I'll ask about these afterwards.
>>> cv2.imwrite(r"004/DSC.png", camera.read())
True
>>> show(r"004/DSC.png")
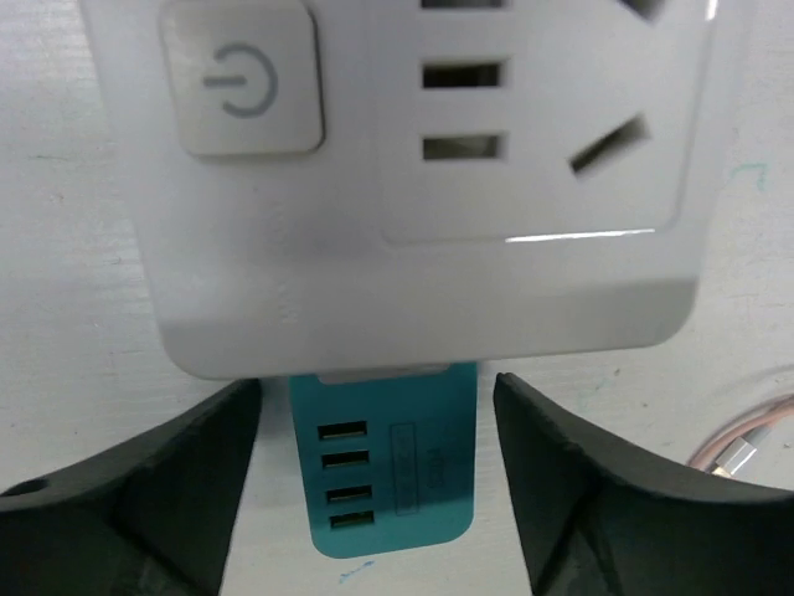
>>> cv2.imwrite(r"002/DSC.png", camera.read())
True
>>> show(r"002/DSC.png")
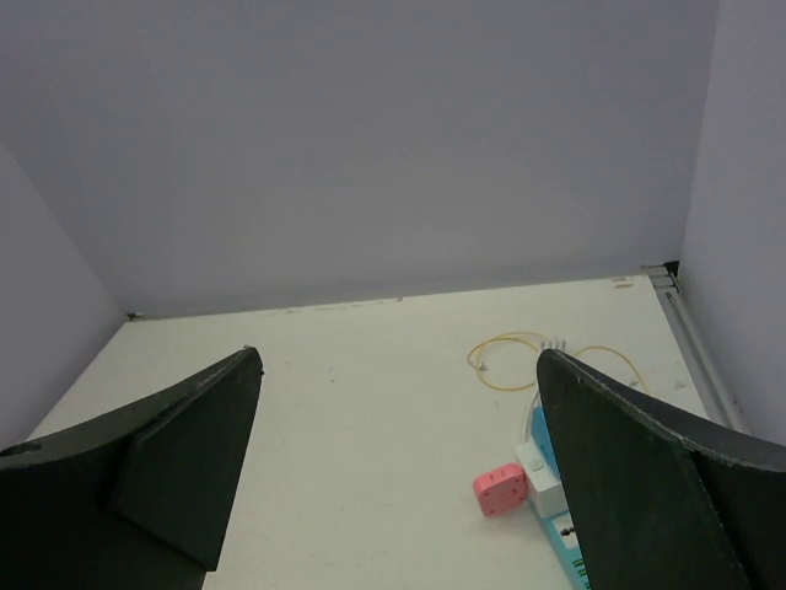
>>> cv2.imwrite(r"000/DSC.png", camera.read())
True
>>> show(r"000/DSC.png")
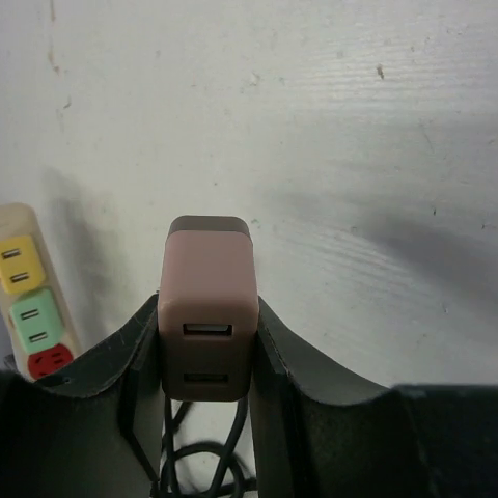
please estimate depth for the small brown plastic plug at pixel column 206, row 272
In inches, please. 4.3 in
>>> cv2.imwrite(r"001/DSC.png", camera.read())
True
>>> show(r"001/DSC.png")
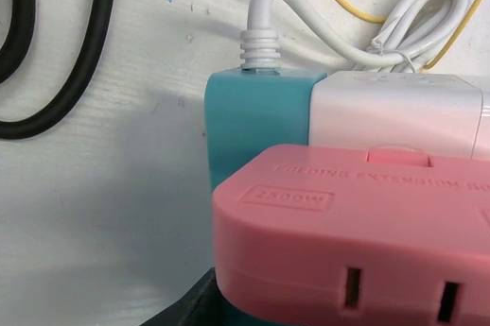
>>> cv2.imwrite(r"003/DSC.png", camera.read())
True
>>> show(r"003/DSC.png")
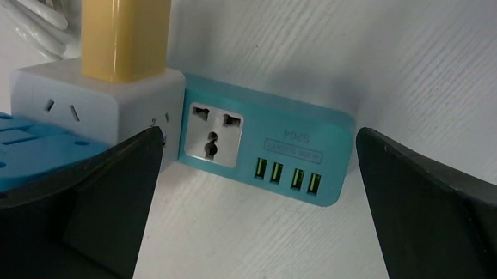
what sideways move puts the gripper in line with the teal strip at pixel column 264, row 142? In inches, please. Right by 0.1 in
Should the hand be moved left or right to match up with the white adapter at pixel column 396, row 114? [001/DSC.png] Right
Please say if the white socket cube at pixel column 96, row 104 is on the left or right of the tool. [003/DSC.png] Left
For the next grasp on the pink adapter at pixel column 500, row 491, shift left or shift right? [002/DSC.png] Right
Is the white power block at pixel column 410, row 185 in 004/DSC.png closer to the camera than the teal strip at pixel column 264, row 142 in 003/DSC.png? Yep
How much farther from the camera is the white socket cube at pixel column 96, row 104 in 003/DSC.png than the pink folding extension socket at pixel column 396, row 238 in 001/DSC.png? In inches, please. 3.4 in
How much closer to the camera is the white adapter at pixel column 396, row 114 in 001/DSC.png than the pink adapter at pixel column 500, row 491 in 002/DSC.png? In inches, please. 16.7 in
